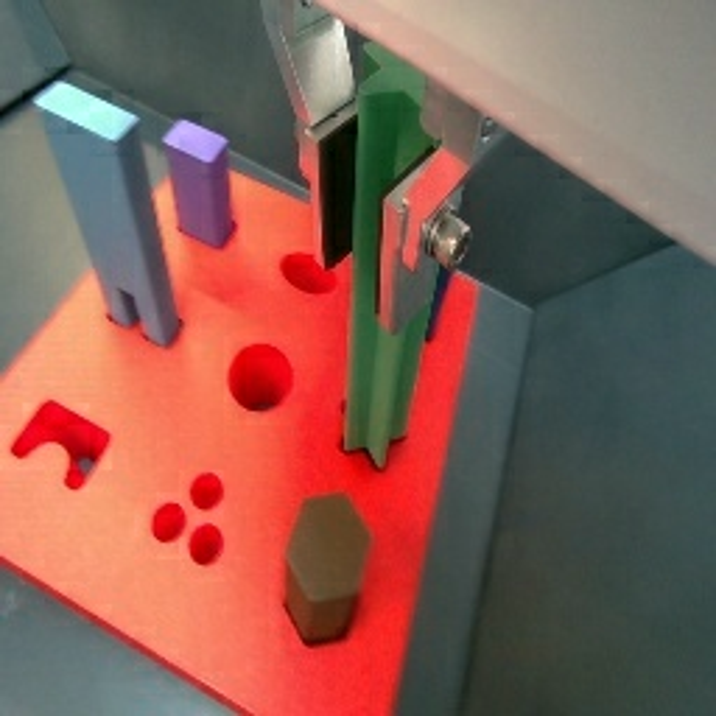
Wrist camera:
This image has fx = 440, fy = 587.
<question>Is the brown hexagonal peg at column 325, row 552 less than 1cm wide?</question>
<answer>no</answer>
<question>Which direction, right or left, would a robot push the red board at column 188, row 571 to get it to the brown hexagonal peg at column 325, row 552?</question>
<answer>right</answer>
